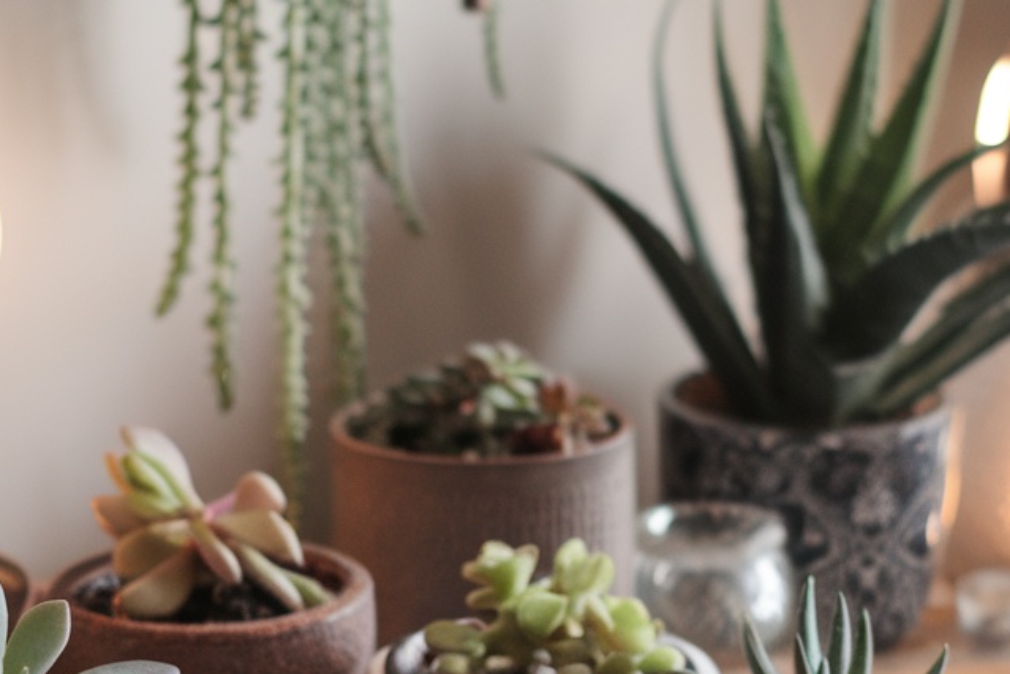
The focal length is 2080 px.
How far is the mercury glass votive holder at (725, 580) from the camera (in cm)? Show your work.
Edge pixels: (719, 501), (720, 660)
True span ≈ 8.2 cm
Span in pixels = √((720 − 719)² + (660 − 501)²) = 159 px
Depth = focal length × true span / span in pixels = 2080 × 8.2 / 159 = 107.3 cm
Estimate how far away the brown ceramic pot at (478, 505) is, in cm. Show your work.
Edge pixels: (333, 528), (634, 528)
True span ≈ 14.1 cm
Span in pixels = 634 − 333 = 301 px
Depth = focal length × true span / span in pixels = 2080 × 14.1 / 301 = 97.4 cm
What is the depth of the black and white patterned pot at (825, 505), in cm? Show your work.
Edge pixels: (660, 482), (945, 482)
True span ≈ 15.6 cm
Span in pixels = 945 − 660 = 285 px
Depth = focal length × true span / span in pixels = 2080 × 15.6 / 285 = 113.9 cm
